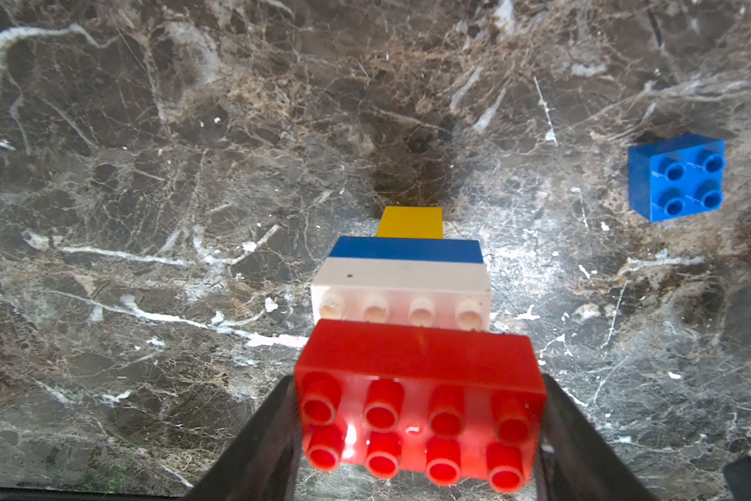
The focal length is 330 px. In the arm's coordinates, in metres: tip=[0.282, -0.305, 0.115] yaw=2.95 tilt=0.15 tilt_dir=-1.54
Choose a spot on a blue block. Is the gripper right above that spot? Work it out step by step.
Blue block: pixel (675, 170)
Spot straight below the gripper: (415, 397)
Error right in the image ≈ 0.117 m
Error up in the image ≈ 0.045 m
Image right, in the arm's axes = (cos(yaw), sin(yaw)) = (cos(2.95), sin(2.95)) = (-0.982, 0.190)
Image up, in the arm's axes = (-sin(yaw), cos(yaw)) = (-0.190, -0.982)
Move = error right × image right + error up × image up = 0.117 × (-0.982, 0.190) + 0.045 × (-0.190, -0.982) = (-0.123, -0.022) m
Target = tip + move = (0.282, -0.305) + (-0.123, -0.022) = (0.159, -0.327) m
Distance to move = √((-0.123)² + (-0.022)²) = 0.125 m
Lined up (within 0.02 m)? 0.125 ≥ 0.02, so no
